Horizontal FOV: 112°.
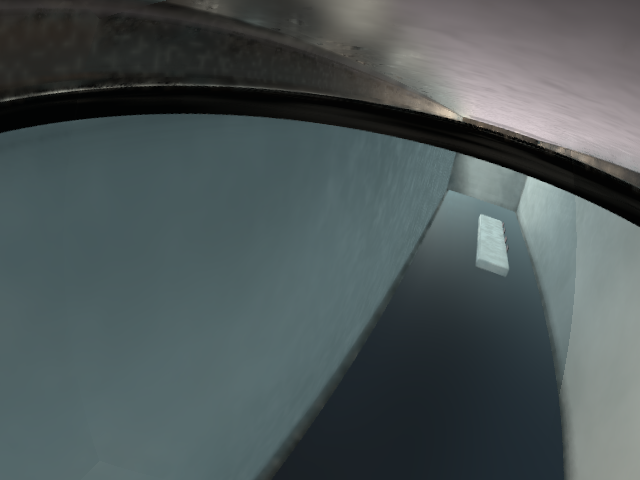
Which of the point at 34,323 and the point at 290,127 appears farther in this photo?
the point at 290,127

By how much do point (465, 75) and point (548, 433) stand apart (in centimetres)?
99.9

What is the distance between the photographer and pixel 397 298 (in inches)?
49.86

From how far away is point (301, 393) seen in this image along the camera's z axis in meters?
0.640

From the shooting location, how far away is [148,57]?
0.149 meters

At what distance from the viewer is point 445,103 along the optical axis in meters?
1.029

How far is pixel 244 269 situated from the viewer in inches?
11.92

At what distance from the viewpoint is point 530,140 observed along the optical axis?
8.558 feet

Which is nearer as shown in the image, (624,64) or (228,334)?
(624,64)

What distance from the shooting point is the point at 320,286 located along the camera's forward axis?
51.9 centimetres

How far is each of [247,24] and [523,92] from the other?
0.265m

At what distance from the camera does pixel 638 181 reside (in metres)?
0.718

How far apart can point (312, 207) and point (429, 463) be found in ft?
2.224

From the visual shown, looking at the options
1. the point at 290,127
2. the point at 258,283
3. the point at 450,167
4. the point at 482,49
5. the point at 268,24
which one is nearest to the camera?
the point at 482,49

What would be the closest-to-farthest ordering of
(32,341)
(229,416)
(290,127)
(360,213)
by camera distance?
(32,341) < (290,127) < (229,416) < (360,213)

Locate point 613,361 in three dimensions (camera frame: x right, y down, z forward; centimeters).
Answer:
(83.1, 34.4, 61.3)

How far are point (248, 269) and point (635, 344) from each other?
0.954 metres

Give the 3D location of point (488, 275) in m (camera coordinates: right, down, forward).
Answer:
(0.884, 0.186, 1.552)

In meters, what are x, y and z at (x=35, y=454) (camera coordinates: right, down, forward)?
(-0.186, 0.140, 0.121)

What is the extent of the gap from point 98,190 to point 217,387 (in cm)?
25.7

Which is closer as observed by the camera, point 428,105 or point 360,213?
point 360,213

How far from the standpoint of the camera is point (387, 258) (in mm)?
1031

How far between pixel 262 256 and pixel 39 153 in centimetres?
23.7
